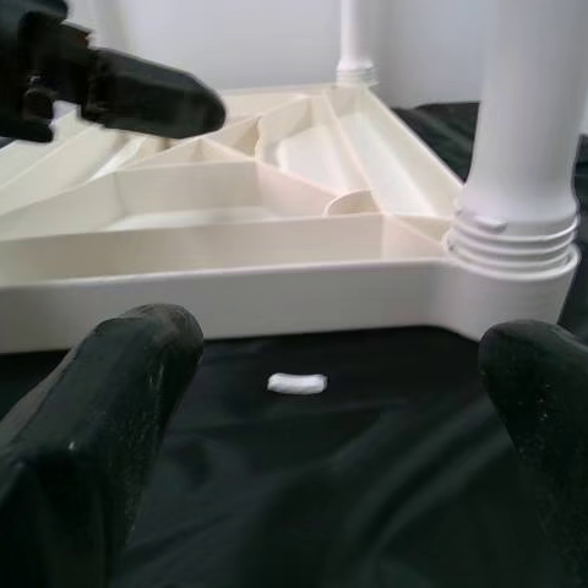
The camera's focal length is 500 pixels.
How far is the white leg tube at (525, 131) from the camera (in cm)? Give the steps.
Real span ≈ 4.0 cm
Edge pixels: (480, 122), (577, 142)
Span in the image = √((577 − 480)² + (142 − 122)²) = 99 px
Distance = focal length × real span / span in the image = 500 × 4.0 / 99 = 20.2 cm
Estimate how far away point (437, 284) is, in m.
0.232
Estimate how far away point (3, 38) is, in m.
0.213
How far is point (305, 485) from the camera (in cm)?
17.3
